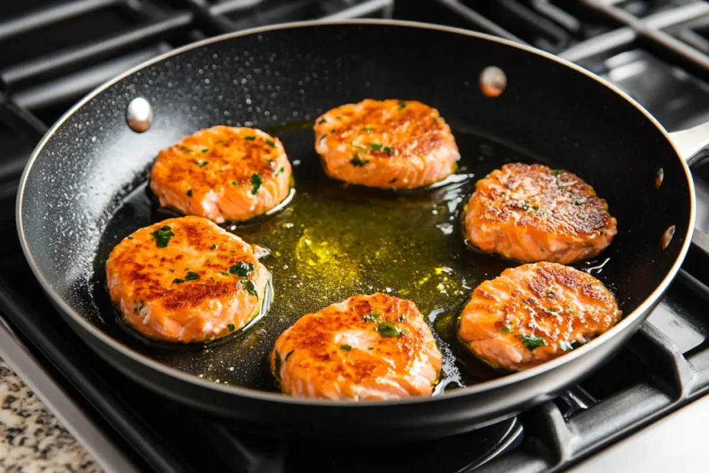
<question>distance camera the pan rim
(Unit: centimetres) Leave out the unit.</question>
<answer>40.9</answer>
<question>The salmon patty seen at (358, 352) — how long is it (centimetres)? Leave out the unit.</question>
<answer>7.1</answer>
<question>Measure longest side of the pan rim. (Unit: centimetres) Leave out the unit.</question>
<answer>25.9</answer>
